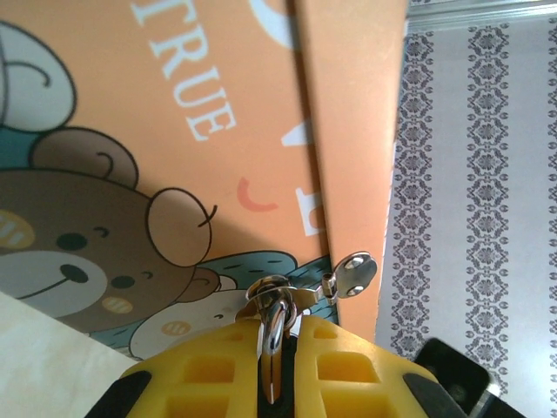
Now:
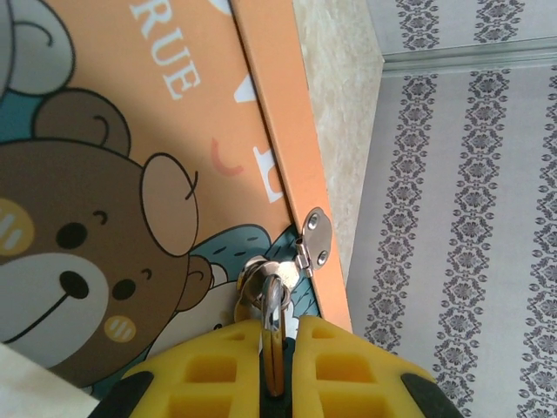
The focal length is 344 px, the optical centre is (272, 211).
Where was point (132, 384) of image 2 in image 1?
on the gripper
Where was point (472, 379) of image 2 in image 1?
[426, 330]
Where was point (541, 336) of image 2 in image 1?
[480, 281]
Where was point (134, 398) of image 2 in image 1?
on the gripper
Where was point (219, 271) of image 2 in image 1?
moved
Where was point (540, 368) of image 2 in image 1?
[481, 310]
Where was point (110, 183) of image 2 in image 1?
moved
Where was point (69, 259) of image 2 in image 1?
moved
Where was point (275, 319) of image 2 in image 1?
moved
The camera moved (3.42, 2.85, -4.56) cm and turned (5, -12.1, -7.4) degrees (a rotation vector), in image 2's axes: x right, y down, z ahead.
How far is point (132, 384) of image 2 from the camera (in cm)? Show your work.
Same point in image 1: it moves with the camera, so can't triangulate
Depth ≈ 5.9 cm
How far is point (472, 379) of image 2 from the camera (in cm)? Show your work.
Same point in image 1: (426, 330)
Lens distortion: small
Without the rotation = (426, 330) rotated by (-5, 12.1, 7.4) degrees = (510, 410)
Shift in x = 510 − 472 = 38 px
Pixels from centre = 510 − 272 = 238 px
Depth = (focal length × move right − pixels from centre × move ahead) ÷ shift = (344 × 3.42 − 238 × (-4.56)) ÷ 38 = (1176.48 − (-1085.28)) ÷ 38 = 2261.76 ÷ 38 = 59.5 cm
